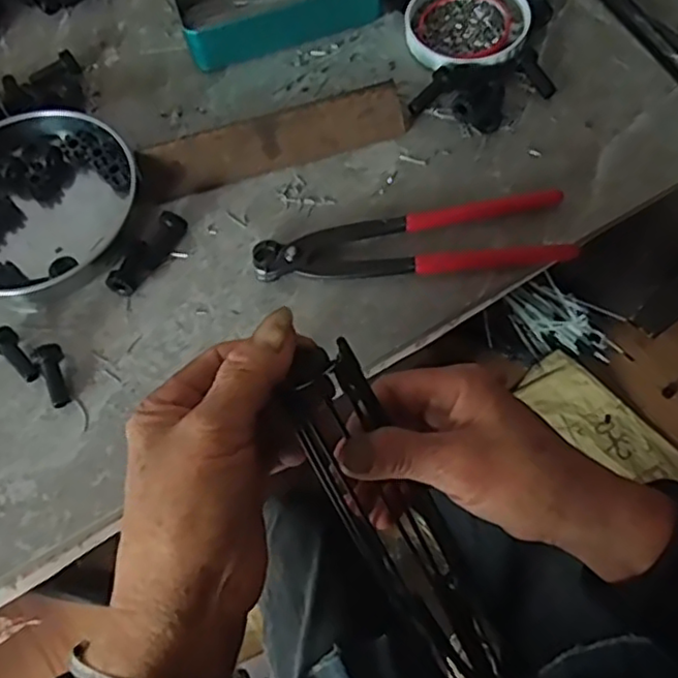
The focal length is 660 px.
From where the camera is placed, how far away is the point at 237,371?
266 millimetres

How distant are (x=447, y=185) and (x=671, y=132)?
161mm

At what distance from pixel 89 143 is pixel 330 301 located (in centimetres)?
21.5

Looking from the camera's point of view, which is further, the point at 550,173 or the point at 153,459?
the point at 550,173

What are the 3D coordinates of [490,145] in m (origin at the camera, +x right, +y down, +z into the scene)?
(0.105, -0.134, 0.460)

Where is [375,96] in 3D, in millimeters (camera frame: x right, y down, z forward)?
(25, -165, 454)

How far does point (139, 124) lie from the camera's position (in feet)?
1.625

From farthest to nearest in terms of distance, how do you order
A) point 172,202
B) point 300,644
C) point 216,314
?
point 300,644 → point 172,202 → point 216,314

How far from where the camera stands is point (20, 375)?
410 mm

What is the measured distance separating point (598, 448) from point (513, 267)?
84.7 cm

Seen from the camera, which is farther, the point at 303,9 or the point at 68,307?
the point at 303,9

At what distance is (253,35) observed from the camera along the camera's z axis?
500 millimetres

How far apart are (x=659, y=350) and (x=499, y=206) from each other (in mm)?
943

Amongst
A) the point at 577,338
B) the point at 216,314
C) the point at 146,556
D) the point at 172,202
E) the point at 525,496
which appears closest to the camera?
the point at 146,556

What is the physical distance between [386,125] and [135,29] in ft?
0.770

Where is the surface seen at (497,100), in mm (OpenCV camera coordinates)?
(112, -168, 468)

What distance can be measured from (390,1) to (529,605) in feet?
1.595

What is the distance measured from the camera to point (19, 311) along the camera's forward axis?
0.441m

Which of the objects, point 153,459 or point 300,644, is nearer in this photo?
point 153,459

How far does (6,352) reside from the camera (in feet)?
1.348

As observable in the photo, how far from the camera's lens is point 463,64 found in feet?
1.557

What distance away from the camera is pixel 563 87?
18.75 inches

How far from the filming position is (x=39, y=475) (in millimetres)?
386
